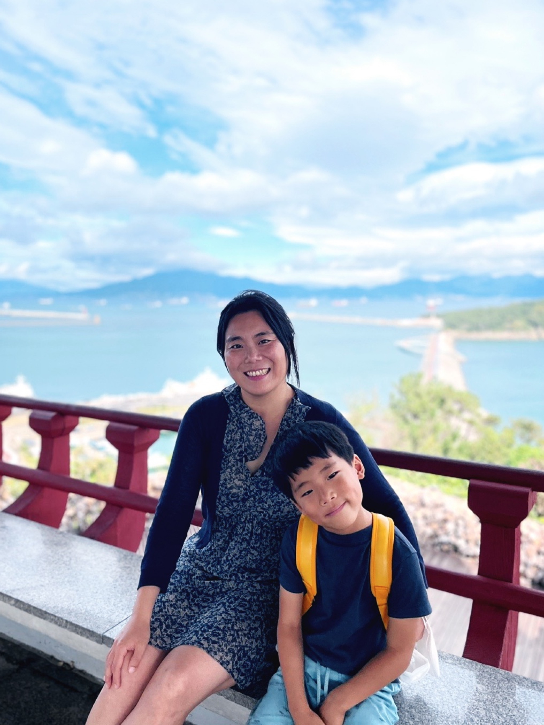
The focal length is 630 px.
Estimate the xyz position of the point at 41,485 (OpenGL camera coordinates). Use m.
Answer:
(-0.94, -0.50, -2.57)

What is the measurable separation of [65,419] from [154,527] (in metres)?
1.23

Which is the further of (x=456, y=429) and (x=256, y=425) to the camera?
(x=456, y=429)

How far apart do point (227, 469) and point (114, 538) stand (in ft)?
3.50

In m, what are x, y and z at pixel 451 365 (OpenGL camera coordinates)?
(11.20, -0.19, -39.34)

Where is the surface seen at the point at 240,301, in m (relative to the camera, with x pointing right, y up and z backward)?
(-0.07, 0.14, -1.50)

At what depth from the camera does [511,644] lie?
171 cm

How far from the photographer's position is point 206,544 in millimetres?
1556

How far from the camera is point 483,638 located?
165 cm

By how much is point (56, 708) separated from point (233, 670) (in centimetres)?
70

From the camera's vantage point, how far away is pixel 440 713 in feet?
4.43

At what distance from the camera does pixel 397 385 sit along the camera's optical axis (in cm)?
2848

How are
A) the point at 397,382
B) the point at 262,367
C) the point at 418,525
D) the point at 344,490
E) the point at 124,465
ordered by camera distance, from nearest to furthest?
the point at 344,490 → the point at 262,367 → the point at 124,465 → the point at 418,525 → the point at 397,382

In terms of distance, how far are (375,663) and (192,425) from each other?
662 mm

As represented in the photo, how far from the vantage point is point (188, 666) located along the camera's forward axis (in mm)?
1268

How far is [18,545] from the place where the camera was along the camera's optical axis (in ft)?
7.17

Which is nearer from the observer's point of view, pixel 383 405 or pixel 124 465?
pixel 124 465

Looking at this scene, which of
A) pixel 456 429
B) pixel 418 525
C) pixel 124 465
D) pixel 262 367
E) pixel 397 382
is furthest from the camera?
pixel 397 382

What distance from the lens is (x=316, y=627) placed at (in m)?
1.30

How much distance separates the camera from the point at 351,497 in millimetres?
1221

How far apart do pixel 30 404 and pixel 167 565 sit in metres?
1.38

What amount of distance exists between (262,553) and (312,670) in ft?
0.93

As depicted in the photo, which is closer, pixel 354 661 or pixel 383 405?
pixel 354 661
